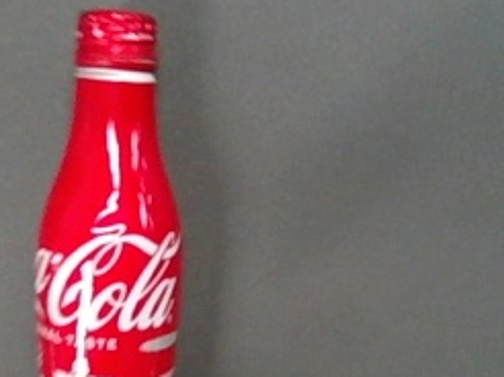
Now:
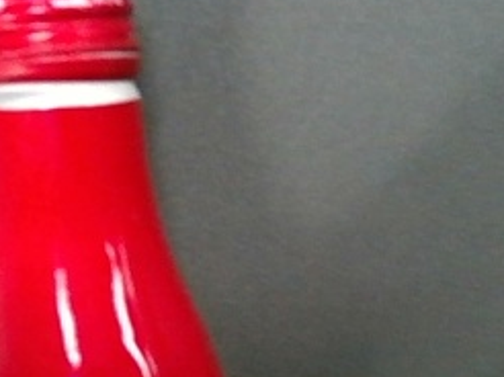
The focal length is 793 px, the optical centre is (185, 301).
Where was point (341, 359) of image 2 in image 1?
[239, 232]
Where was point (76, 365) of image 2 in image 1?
[115, 193]
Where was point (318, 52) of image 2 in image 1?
[244, 72]
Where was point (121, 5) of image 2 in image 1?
[152, 40]
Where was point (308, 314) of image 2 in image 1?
[225, 206]
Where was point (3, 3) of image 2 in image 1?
[101, 34]
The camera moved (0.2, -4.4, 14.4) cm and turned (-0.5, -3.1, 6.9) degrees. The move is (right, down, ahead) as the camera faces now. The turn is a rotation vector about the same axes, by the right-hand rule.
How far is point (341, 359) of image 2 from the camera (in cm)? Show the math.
Same point in image 1: (239, 232)
Lens distortion: small
Corrected for the turn = (239, 232) rotated by (0.5, 3.1, -6.9) degrees = (273, 216)
Parallax in y = 216 − 359 = -143 px
Pixels from centre = 216 − 301 = -85 px
Depth = (focal length × move down − pixels from centre × move ahead) / parallax = (793 × (-4.4) − (-85) × 14.4) / (-143) = (-3489.2 − (-1224)) / (-143) = -2265.2 / (-143) = 15.8 cm
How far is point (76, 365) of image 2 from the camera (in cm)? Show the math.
Same point in image 1: (115, 193)
Lens distortion: small
Corrected for the turn = (115, 193) rotated by (0.5, 3.1, -6.9) degrees = (145, 193)
Parallax in y = 193 − 365 = -172 px
Pixels from centre = 193 − 301 = -108 px
Depth = (focal length × move down − pixels from centre × move ahead) / parallax = (793 × (-4.4) − (-108) × 14.4) / (-172) = (-3489.2 − (-1555.2)) / (-172) = -1934 / (-172) = 11.2 cm
